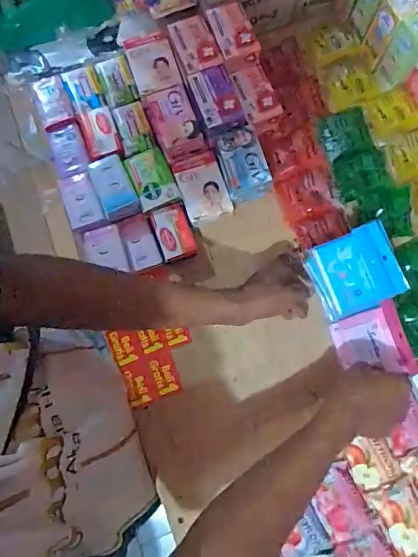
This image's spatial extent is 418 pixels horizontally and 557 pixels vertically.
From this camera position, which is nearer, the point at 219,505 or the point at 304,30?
the point at 219,505

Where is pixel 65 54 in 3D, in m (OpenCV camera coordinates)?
(-0.232, -0.363, 0.736)

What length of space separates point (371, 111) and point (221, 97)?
242mm

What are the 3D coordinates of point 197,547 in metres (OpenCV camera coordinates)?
(-0.010, 0.242, 0.428)

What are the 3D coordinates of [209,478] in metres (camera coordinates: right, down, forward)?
(0.002, 0.270, 0.639)

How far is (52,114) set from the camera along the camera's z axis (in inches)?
27.76

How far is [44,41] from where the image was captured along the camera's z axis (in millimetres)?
745

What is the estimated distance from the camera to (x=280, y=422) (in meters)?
0.638

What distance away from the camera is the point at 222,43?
654mm

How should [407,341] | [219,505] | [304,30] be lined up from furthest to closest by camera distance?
[304,30]
[407,341]
[219,505]

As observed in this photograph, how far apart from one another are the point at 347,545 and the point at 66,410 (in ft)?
1.312

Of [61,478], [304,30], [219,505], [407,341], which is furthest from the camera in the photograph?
[304,30]

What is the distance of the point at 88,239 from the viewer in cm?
66.2

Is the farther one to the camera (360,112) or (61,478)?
(360,112)

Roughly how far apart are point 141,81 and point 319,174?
295 mm

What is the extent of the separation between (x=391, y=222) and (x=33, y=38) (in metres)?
0.637

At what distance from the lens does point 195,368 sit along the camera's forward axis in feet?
2.157

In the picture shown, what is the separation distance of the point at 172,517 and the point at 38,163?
1.344 m

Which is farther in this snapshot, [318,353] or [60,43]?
[60,43]

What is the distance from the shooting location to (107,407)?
0.507m

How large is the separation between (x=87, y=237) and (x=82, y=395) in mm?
260

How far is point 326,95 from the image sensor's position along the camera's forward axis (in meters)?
0.709

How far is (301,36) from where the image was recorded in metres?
0.758
